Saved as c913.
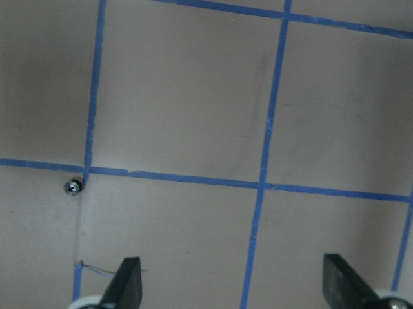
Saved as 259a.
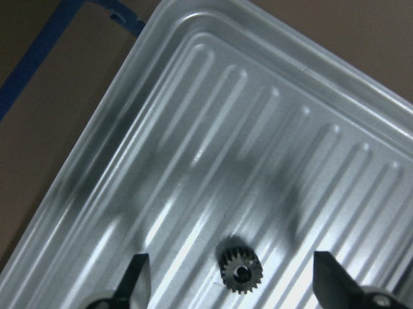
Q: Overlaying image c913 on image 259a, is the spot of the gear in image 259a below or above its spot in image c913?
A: below
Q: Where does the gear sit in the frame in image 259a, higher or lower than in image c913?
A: lower
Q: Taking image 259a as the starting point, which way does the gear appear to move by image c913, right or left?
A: left
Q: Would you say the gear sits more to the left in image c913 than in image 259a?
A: yes
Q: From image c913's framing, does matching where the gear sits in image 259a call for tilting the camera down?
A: no
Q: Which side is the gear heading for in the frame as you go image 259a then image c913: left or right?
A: left
